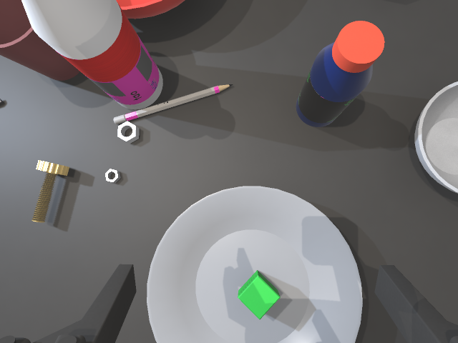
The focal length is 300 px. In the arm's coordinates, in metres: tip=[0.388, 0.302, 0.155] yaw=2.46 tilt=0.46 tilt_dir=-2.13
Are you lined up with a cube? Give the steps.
Cube: at (258, 294)
Spot straight below the gripper: (250, 235)
Offset right in the image ≈ 0.006 m
Offset up in the image ≈ -0.049 m
Image right, in the arm's axes = (cos(yaw), sin(yaw)) = (cos(2.46), sin(2.46)) = (-0.777, 0.630)
Image up, in the arm's axes = (-sin(yaw), cos(yaw)) = (-0.630, -0.777)
Move = offset right × image right + offset up × image up = 0.006 × (-0.777, 0.630) + (-0.049) × (-0.630, -0.777) = (0.026, 0.042) m
Goal = tip + move = (0.388, 0.302) + (0.026, 0.042) = (0.414, 0.344) m
Distance to move = √(0.026² + 0.042²) = 0.049 m
Lined up (within 0.02 m)? 0.049 ≥ 0.02, so no
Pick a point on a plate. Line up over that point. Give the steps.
Plate: at (244, 246)
Spot straight below the gripper: (250, 235)
Offset right in the image ≈ -0.007 m
Offset up in the image ≈ -0.011 m
Image right, in the arm's axes = (cos(yaw), sin(yaw)) = (cos(2.46), sin(2.46)) = (-0.777, 0.630)
Image up, in the arm's axes = (-sin(yaw), cos(yaw)) = (-0.630, -0.777)
Move = offset right × image right + offset up × image up = -0.007 × (-0.777, 0.630) + (-0.011) × (-0.630, -0.777) = (0.012, 0.004) m
Goal = tip + move = (0.388, 0.302) + (0.012, 0.004) = (0.400, 0.306) m
Distance to move = √(0.012² + 0.004²) = 0.013 m
Lined up before the move (within 0.02 m)? 0.013 < 0.02, so yes
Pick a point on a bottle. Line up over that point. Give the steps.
Bottle: at (340, 73)
Spot straight below the gripper: (250, 235)
Offset right in the image ≈ 0.062 m
Offset up in the image ≈ 0.121 m
Image right, in the arm's axes = (cos(yaw), sin(yaw)) = (cos(2.46), sin(2.46)) = (-0.777, 0.630)
Image up, in the arm's axes = (-sin(yaw), cos(yaw)) = (-0.630, -0.777)
Move = offset right × image right + offset up × image up = 0.062 × (-0.777, 0.630) + 0.121 × (-0.630, -0.777) = (-0.124, -0.055) m
Goal = tip + move = (0.388, 0.302) + (-0.124, -0.055) = (0.264, 0.247) m
Distance to move = √((-0.124)² + (-0.055)²) = 0.136 m
Lined up before the move (within 0.02 m)? 0.136 ≥ 0.02, so no
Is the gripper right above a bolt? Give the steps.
Bolt: at (46, 189)
Spot straight below the gripper: (250, 235)
Offset right in the image ≈ -0.206 m
Offset up in the image ≈ 0.046 m
Image right, in the arm's axes = (cos(yaw), sin(yaw)) = (cos(2.46), sin(2.46)) = (-0.777, 0.630)
Image up, in the arm's axes = (-sin(yaw), cos(yaw)) = (-0.630, -0.777)
Move = offset right × image right + offset up × image up = -0.206 × (-0.777, 0.630) + 0.046 × (-0.630, -0.777) = (0.131, -0.166) m
Goal = tip + move = (0.388, 0.302) + (0.131, -0.166) = (0.519, 0.136) m
Distance to move = √(0.131² + (-0.166)²) = 0.211 m
Lined up (within 0.02 m)? 0.211 ≥ 0.02, so no
